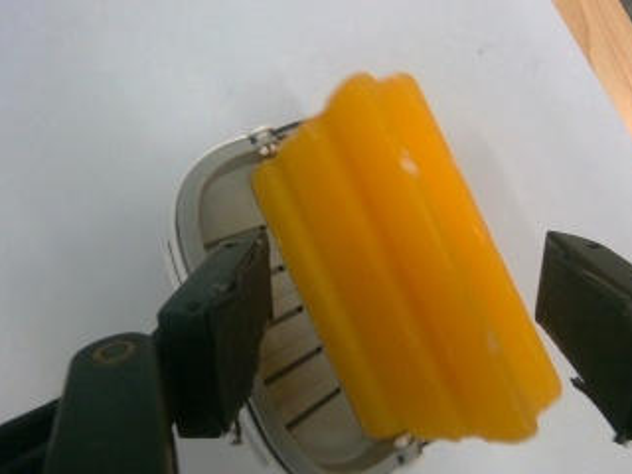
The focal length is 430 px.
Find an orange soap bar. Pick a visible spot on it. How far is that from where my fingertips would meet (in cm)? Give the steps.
Where the fingertips would meet: pixel (402, 261), depth ≈ 11.2 cm
Orange soap bar: pixel (431, 342), depth ≈ 12.2 cm
Ahead = object depth - fingertip depth = 12.2 - 11.2 = 1.0 cm
Right of the fingertips ≈ 0.9 cm
Down from the fingertips ≈ 2.4 cm
Total distance = sqrt(ahead^2 + right^2 + down^2) = sqrt(1.0^2 + 0.9^2 + 2.4^2) = 2.8 cm
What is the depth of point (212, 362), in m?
0.07
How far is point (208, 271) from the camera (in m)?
0.08
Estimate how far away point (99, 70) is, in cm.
18.8
